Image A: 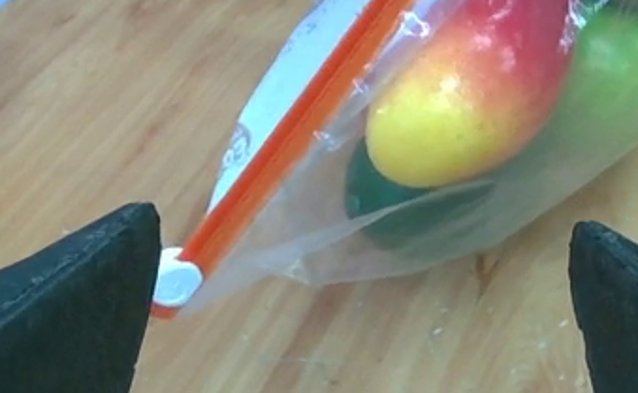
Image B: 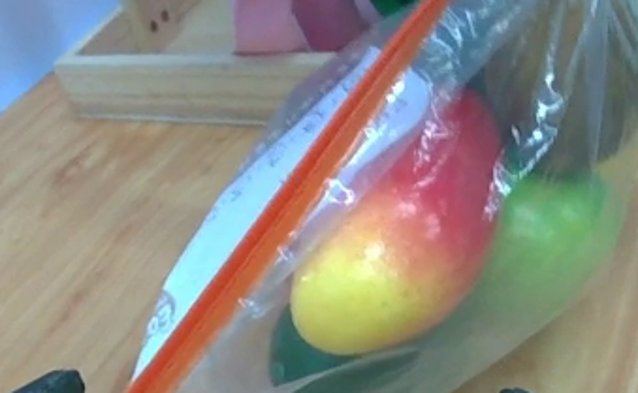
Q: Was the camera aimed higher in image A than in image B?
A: no
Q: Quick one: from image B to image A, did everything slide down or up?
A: up
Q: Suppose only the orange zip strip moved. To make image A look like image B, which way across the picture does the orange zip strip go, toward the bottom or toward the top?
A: toward the bottom
